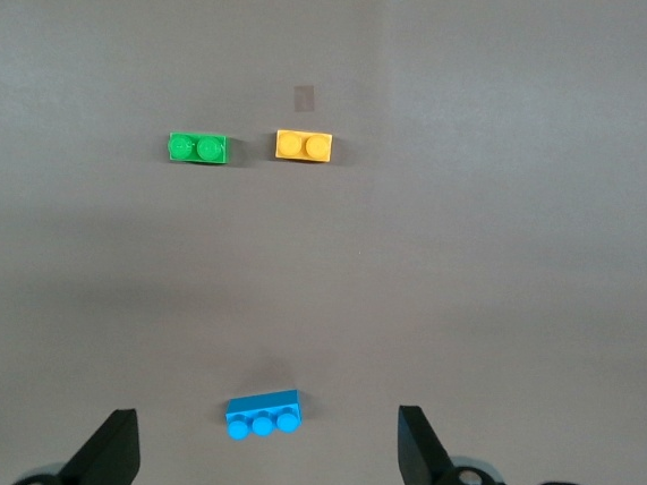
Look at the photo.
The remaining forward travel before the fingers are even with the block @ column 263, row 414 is 39.1 centimeters.
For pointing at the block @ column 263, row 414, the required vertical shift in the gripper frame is down.
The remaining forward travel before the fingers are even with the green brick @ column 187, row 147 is 33.2 centimeters.
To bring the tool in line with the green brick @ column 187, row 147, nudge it left.
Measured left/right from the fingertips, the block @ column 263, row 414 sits 3.6 centimeters left.
